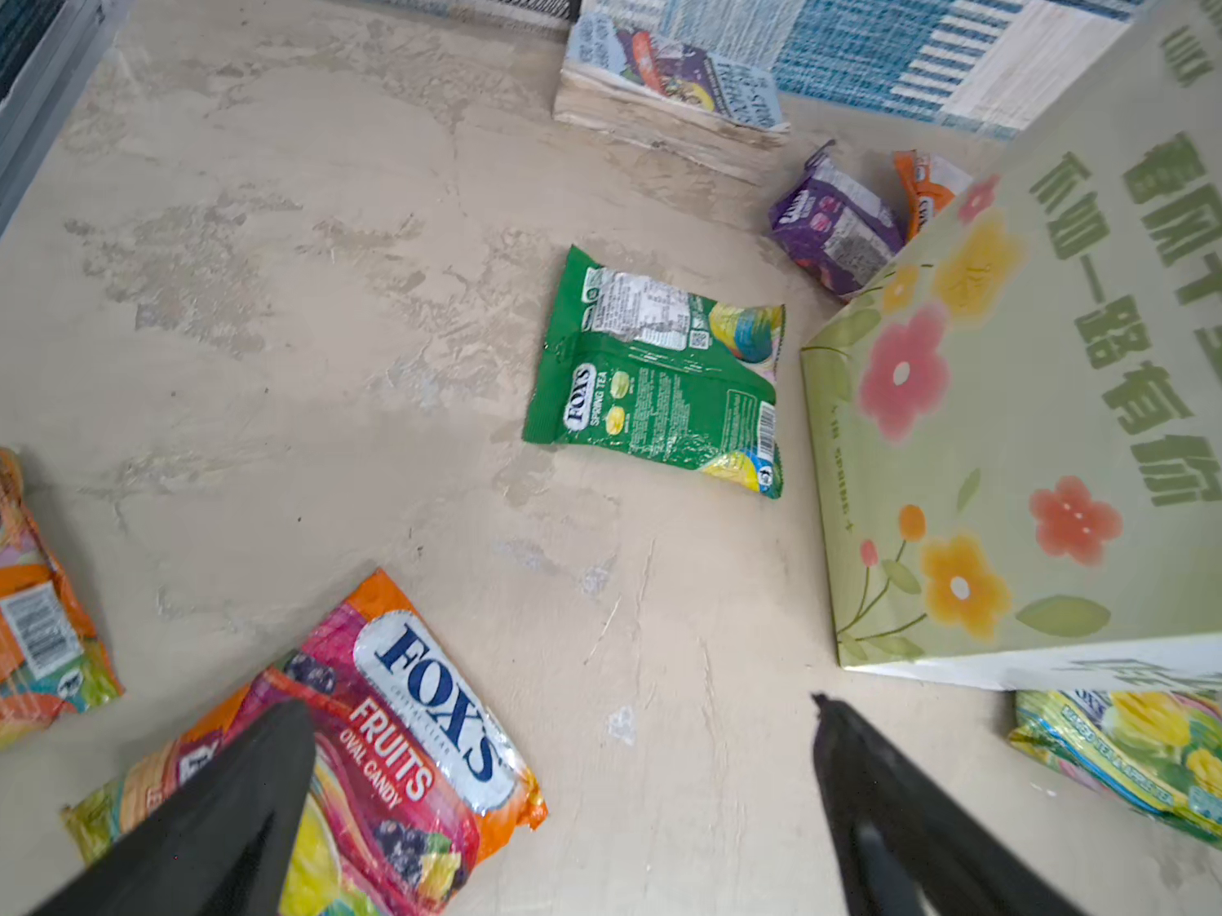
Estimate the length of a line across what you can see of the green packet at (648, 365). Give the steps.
True span ~ 15.4 cm
Edges: (545, 342), (775, 395)
Span in pixels = sqrt((775 - 545)**2 + (395 - 342)**2) = 236 px
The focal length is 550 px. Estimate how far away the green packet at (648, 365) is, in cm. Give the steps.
Distance = focal length * true span / span in pixels = 550 * 15.4 / 236 = 35.9 cm
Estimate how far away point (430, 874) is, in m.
0.211
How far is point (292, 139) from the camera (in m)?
0.401
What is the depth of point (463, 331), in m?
0.362
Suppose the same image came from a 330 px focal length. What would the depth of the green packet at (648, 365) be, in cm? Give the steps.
Distance = focal length * true span / span in pixels = 330 * 15.4 / 236 = 21.5 cm
